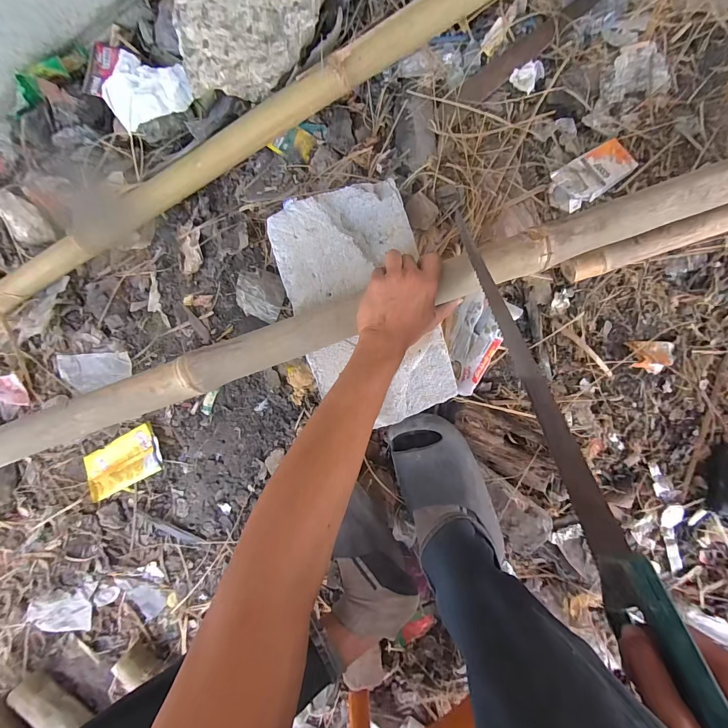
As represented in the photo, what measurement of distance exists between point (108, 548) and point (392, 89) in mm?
944

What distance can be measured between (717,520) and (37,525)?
1166 millimetres

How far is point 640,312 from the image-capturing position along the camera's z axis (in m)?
0.543

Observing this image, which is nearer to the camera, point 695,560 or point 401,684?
point 695,560

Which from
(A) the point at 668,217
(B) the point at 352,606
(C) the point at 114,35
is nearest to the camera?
(A) the point at 668,217

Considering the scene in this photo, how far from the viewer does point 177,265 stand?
2.080 feet

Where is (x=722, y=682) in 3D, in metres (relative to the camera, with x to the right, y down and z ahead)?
(0.241, 0.215, 0.231)

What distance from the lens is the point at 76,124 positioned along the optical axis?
60.7 centimetres

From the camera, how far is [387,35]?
502mm

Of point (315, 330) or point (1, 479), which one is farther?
point (1, 479)

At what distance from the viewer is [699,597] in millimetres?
533

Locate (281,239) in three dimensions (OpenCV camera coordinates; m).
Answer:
(-0.117, -0.178, 0.490)

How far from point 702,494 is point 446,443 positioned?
0.406m

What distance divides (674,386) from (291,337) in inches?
23.62

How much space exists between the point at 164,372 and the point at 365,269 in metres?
0.301

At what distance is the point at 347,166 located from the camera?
0.566 metres

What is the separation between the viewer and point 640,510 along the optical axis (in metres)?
0.537

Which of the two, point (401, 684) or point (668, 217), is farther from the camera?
point (401, 684)

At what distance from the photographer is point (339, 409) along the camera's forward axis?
333 millimetres

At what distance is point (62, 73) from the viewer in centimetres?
58.2

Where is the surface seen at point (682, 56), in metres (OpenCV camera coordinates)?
(0.475, -0.458, 0.512)

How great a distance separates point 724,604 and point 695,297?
0.474 metres

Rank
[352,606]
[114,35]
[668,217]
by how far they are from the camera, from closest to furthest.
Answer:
[668,217]
[352,606]
[114,35]
